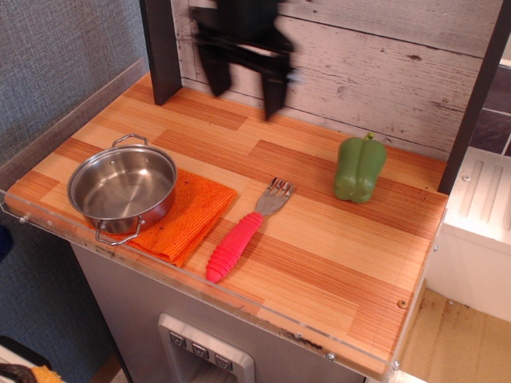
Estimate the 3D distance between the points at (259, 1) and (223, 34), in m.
0.035
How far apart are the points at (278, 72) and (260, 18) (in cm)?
4.2
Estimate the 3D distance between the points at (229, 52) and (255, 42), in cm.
3.8
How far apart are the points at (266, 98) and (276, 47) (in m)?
0.041
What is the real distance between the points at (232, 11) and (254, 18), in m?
0.019
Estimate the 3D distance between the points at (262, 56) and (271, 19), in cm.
2.8
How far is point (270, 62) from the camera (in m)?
0.351
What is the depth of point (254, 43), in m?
0.345
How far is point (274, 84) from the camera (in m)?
0.354
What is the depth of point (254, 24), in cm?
35.1
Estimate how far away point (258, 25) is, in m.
0.355
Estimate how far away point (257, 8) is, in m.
0.346
